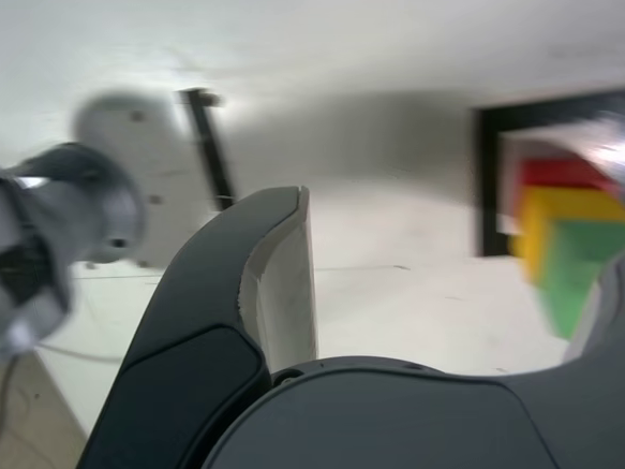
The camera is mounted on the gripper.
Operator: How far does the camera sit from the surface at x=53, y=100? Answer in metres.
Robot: about 0.315 m
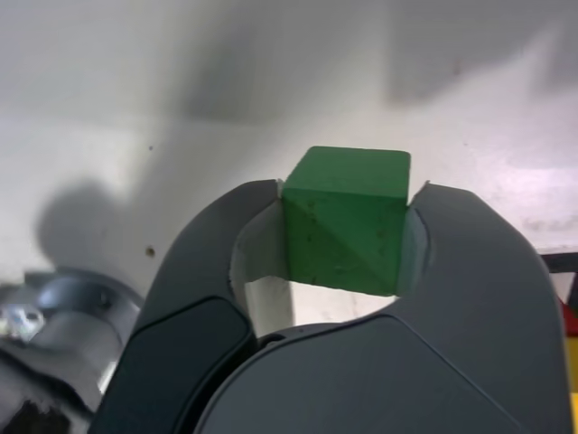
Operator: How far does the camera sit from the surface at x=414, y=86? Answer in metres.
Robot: about 0.196 m
